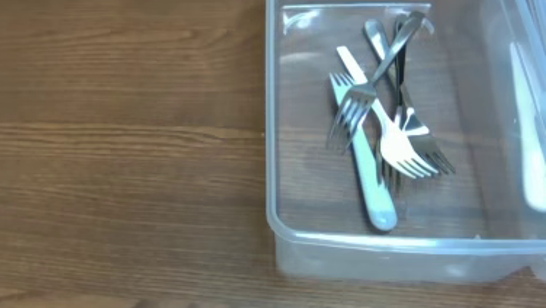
(1) Depth of pixel (x=208, y=84) from the viewer?
Solution: 45.5 cm
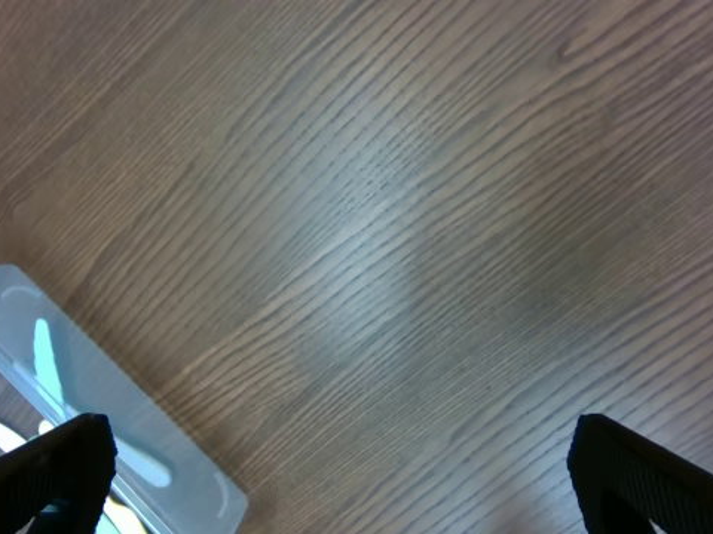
(2) Depth of pixel (x=425, y=341) from the viewer?
Solution: 35.5 cm
